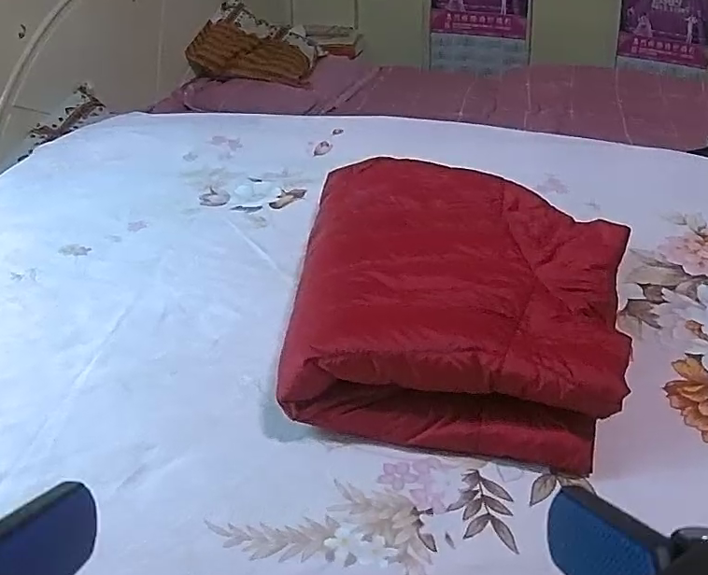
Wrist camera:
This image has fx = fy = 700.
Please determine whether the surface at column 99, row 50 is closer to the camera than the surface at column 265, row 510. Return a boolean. false
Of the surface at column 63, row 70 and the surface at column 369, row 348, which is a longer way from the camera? the surface at column 63, row 70
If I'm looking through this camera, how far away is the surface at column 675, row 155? 84.1 centimetres
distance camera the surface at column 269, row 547 35.4 centimetres
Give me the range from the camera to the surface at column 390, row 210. 56.0 centimetres
